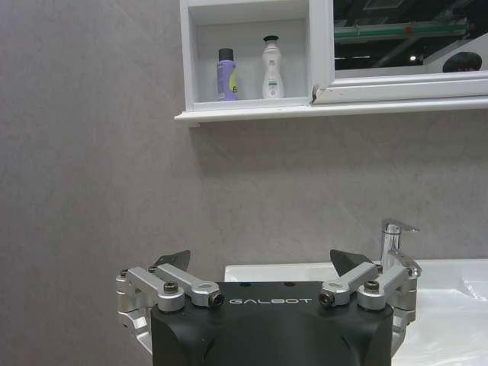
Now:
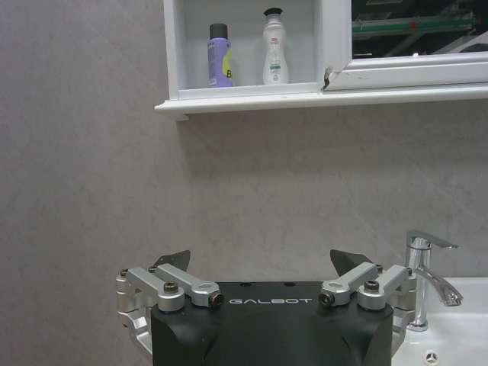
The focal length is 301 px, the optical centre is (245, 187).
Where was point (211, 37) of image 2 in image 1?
[220, 59]
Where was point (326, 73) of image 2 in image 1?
[314, 90]
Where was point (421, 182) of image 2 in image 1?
[395, 179]
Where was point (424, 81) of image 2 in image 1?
[393, 96]
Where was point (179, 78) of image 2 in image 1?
[193, 93]
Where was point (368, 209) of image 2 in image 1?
[351, 202]
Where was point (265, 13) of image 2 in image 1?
[264, 39]
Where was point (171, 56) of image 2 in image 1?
[188, 76]
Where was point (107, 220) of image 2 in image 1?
[130, 212]
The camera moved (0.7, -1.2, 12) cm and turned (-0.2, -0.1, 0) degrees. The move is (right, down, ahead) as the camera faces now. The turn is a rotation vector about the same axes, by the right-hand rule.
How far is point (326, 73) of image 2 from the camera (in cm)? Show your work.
In image 1: (314, 90)
Lens distortion: small
With the camera's turn undone = (314, 90) rotated by (0.2, 0.1, 0) degrees = (315, 89)
Parallax in y = 89 - 73 = 16 px
Pixels from centre = 89 - 187 = -98 px
Depth = (focal length · move down - pixels from centre · move ahead) / parallax = (301 · (-1.2) - (-98) · 12) / 16 = (-361.2 - (-1176)) / 16 = 814.8 / 16 = 50.9 cm
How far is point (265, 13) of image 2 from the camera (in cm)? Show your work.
In image 1: (264, 39)
Lens distortion: small
With the camera's turn undone = (264, 39) rotated by (0.2, 0.1, 0) degrees = (265, 38)
Parallax in y = 38 - 13 = 25 px
Pixels from centre = 38 - 187 = -149 px
Depth = (focal length · move down - pixels from centre · move ahead) / parallax = (301 · (-1.2) - (-149) · 12) / 25 = (-361.2 - (-1788)) / 25 = 1426.8 / 25 = 57.1 cm
